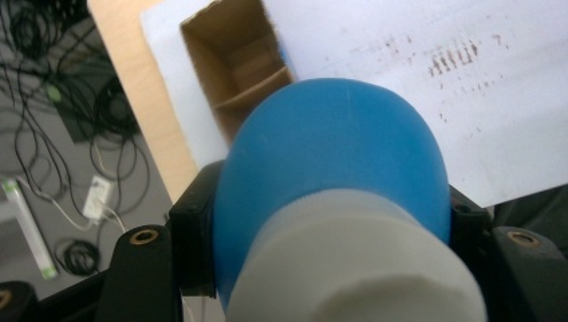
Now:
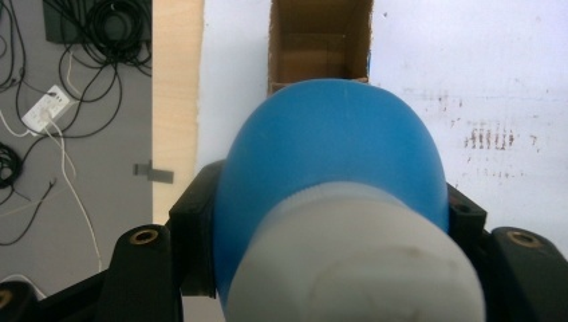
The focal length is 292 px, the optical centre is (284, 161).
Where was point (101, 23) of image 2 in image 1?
[106, 110]
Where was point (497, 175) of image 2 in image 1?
[476, 88]
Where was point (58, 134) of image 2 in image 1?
[113, 215]
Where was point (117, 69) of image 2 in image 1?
[134, 141]
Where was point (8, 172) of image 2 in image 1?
[91, 261]
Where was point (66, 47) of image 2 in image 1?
[90, 142]
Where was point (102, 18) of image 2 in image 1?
[106, 105]
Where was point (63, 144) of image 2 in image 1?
[120, 221]
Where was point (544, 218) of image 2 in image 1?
[545, 107]
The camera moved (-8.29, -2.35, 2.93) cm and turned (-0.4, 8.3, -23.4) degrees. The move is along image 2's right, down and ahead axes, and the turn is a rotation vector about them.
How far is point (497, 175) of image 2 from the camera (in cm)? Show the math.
In image 1: (476, 88)
Lens distortion: small
Without the rotation = (476, 88) rotated by (0.4, -8.3, 23.4) degrees = (433, 160)
Disparity in x = 433 - 497 = -64 px
Pixels from centre = 433 - 284 = 149 px
Depth = (focal length * move right - pixels from centre * move ahead) / disparity = (292 * (-8.29) - 149 * 2.93) / (-64) = (-2420.68 - 436.57) / (-64) = -2857.25 / (-64) = 44.6 cm
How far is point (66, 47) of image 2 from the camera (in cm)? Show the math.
In image 1: (90, 142)
Lens distortion: small
Without the rotation = (90, 142) rotated by (0.4, -8.3, 23.4) degrees = (51, 44)
Disparity in x = 51 - 66 = -15 px
Pixels from centre = 51 - 284 = -233 px
Depth = (focal length * move right - pixels from centre * move ahead) / disparity = (292 * (-8.29) - (-233) * 2.93) / (-15) = (-2420.68 - (-682.69)) / (-15) = -1737.99 / (-15) = 115.9 cm
